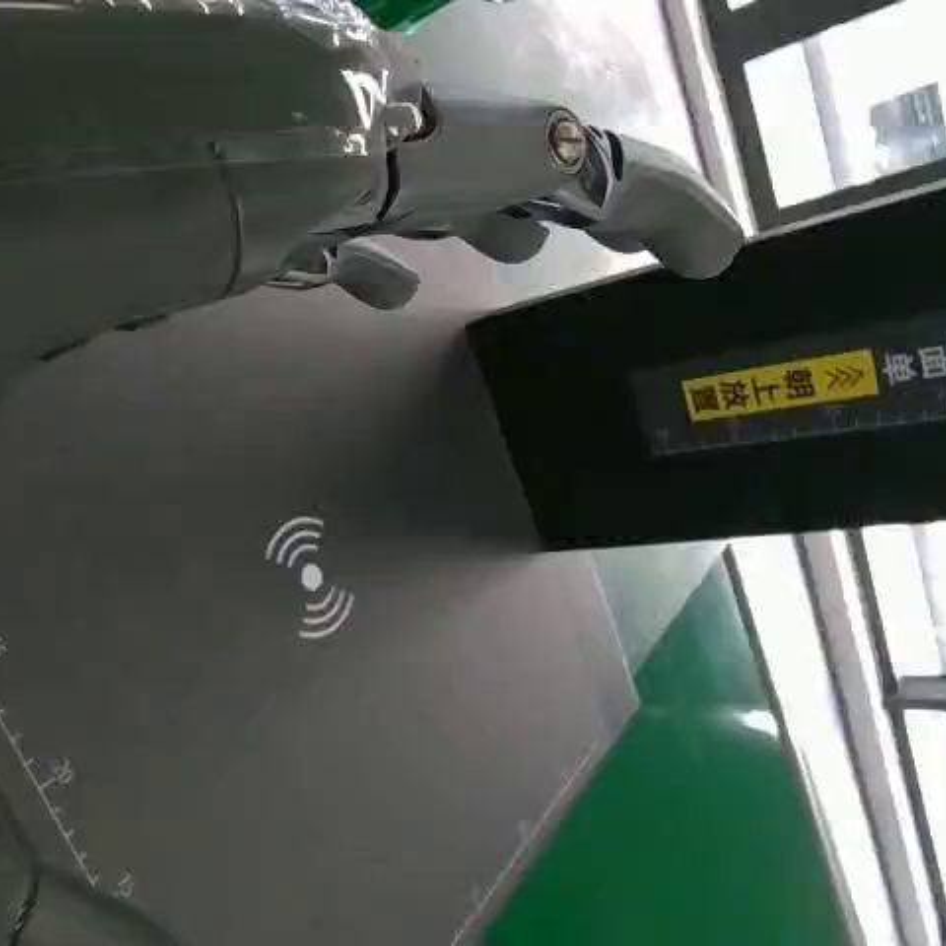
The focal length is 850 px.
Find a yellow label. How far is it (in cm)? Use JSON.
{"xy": [828, 379], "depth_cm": 37.9}
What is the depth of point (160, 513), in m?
0.311
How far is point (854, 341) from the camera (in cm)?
36.7
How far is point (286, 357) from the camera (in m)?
0.374
